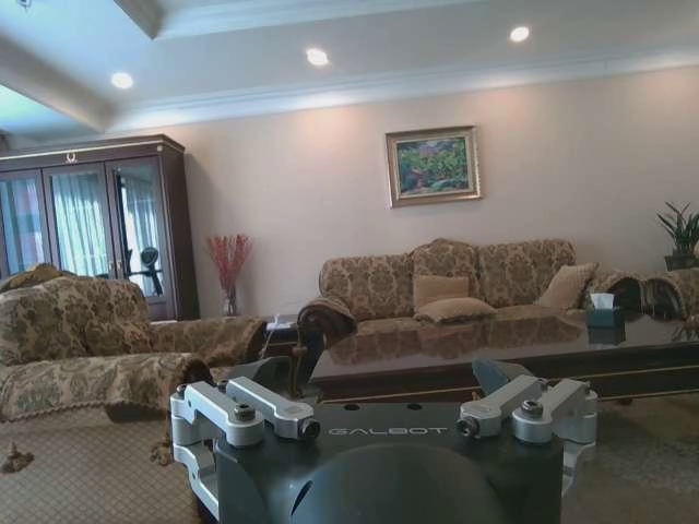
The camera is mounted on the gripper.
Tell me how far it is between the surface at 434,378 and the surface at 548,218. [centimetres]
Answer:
~265 cm
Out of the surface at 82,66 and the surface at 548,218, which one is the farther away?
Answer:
The surface at 548,218
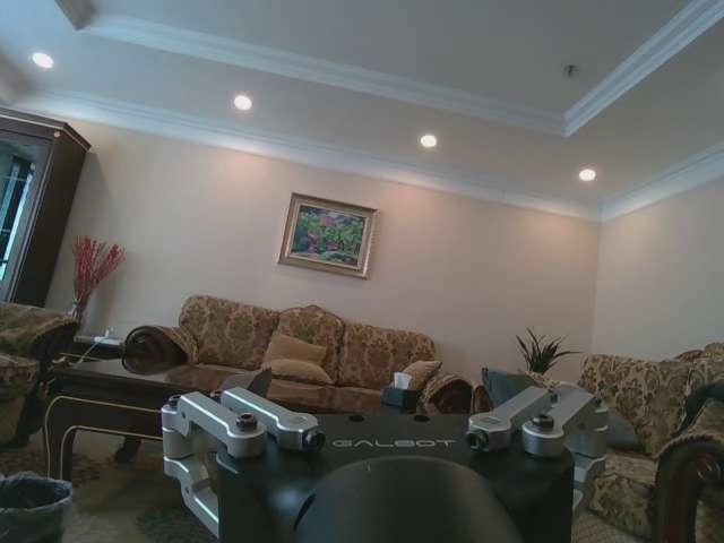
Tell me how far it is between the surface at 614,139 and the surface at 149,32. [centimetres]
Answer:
~336 cm
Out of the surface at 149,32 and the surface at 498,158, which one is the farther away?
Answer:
The surface at 498,158
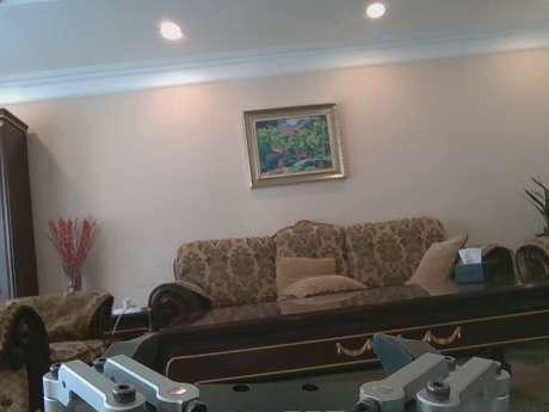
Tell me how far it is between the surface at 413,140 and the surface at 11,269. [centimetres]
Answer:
~332 cm
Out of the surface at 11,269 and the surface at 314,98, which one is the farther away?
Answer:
The surface at 314,98
